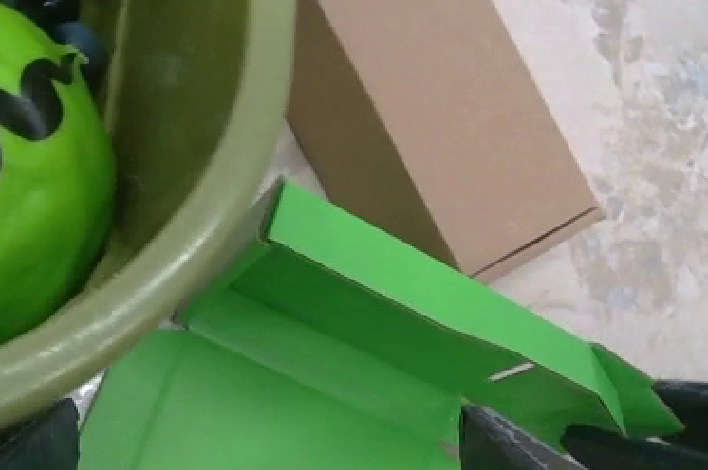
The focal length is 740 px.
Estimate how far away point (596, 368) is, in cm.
25.6
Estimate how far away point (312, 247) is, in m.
0.213
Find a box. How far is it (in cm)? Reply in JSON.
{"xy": [428, 131], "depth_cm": 29.0}
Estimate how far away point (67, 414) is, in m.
0.140
